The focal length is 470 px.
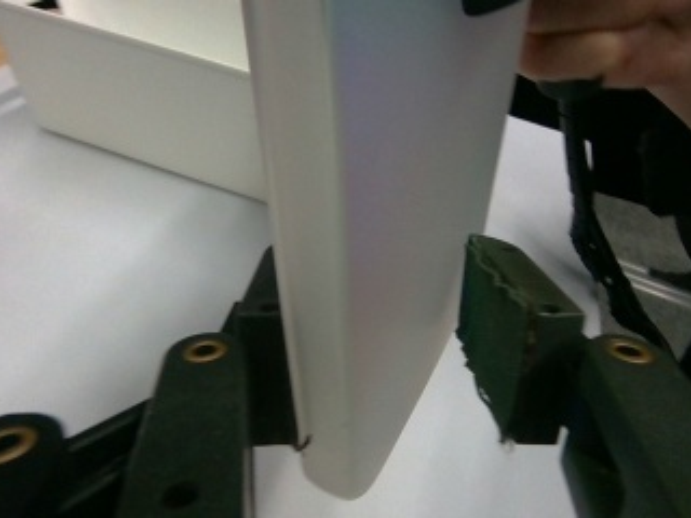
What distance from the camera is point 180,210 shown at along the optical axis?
0.306 m

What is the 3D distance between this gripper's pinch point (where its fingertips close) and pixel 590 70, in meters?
0.101

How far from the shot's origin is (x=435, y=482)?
209mm

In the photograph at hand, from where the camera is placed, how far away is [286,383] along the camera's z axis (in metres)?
0.081

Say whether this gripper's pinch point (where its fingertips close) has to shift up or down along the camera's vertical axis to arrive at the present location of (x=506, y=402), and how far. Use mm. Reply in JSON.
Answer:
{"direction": "down", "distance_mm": 18}

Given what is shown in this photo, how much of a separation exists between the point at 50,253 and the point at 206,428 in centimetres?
26.0

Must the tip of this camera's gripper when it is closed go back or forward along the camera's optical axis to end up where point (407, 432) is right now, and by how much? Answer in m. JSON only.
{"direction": "forward", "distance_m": 0.110}

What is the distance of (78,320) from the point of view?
0.240 metres

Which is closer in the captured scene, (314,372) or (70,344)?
(314,372)

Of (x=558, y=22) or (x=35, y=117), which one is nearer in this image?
(x=558, y=22)

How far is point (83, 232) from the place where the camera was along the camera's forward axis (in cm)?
28.1

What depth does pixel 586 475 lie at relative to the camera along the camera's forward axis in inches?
2.81

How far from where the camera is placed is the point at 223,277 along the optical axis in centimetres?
27.3

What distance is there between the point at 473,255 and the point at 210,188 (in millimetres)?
259

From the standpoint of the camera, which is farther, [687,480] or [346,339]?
[346,339]

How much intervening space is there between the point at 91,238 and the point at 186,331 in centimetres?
9.2

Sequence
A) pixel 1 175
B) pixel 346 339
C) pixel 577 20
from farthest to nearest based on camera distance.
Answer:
pixel 1 175 → pixel 577 20 → pixel 346 339

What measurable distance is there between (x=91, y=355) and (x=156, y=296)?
4.4 centimetres

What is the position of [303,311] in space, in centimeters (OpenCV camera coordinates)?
(-0.7, 0.8, 7.3)

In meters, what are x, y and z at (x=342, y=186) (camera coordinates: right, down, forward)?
(0.000, -0.010, 0.062)

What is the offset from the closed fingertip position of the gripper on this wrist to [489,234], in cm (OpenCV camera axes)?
(9.2, -2.5, 21.9)

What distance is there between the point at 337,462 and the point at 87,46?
11.21 inches

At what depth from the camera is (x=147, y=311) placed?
0.250 metres

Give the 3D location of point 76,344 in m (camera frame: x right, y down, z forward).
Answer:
(-0.133, 0.042, 0.231)

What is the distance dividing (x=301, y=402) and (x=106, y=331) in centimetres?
19.4

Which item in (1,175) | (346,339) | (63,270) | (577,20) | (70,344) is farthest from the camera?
(1,175)

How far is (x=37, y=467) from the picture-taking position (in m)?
0.053
